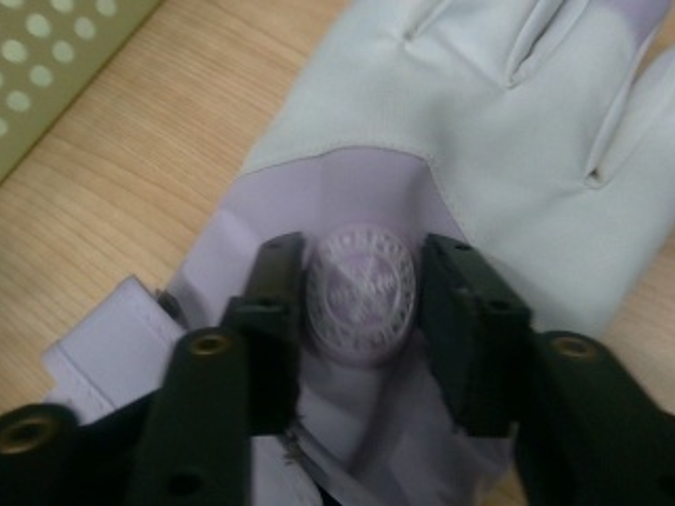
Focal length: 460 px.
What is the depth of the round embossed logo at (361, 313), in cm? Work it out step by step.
Actual size ≈ 3.0 cm
Endpoints: (361, 224), (361, 363)
Apparent size = 363 - 224 = 139 px
Depth = focal length · actual size / apparent size = 460 · 3.0 / 139 = 9.9 cm
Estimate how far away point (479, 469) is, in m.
0.10
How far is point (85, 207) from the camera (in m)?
0.20
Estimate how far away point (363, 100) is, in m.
0.14
